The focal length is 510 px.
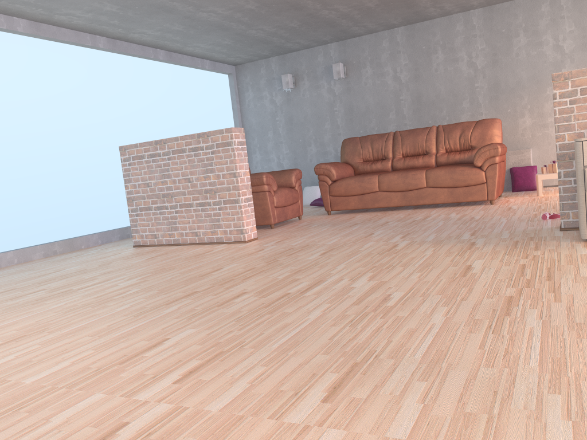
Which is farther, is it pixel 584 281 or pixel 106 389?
pixel 584 281

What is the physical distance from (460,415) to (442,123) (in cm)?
654

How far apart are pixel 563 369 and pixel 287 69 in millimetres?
7453

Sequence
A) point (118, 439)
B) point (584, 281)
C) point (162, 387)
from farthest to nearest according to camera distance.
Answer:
point (584, 281)
point (162, 387)
point (118, 439)

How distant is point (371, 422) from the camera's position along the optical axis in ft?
4.03

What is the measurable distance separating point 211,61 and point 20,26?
3.28 m

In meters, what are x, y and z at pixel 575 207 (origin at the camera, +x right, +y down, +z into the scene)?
(1.89, -0.09, 3.41)

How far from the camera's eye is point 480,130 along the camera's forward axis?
609cm

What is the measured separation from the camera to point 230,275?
3226mm

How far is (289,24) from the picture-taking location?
6.54 m

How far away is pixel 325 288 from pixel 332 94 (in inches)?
229

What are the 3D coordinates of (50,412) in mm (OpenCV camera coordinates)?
(-717, 567, 1498)

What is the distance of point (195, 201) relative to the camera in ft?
16.0

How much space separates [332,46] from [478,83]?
2.28 meters

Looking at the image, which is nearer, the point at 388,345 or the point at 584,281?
the point at 388,345

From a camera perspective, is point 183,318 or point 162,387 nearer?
point 162,387

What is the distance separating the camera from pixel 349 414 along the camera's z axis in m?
1.28

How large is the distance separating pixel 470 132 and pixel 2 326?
5.31 m

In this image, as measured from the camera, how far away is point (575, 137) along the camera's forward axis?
132 inches

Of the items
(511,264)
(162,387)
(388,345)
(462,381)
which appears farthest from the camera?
(511,264)

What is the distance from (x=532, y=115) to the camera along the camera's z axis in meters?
6.71

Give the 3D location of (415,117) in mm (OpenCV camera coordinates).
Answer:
(1783, -1491, 7406)

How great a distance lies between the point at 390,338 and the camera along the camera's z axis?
1782 millimetres
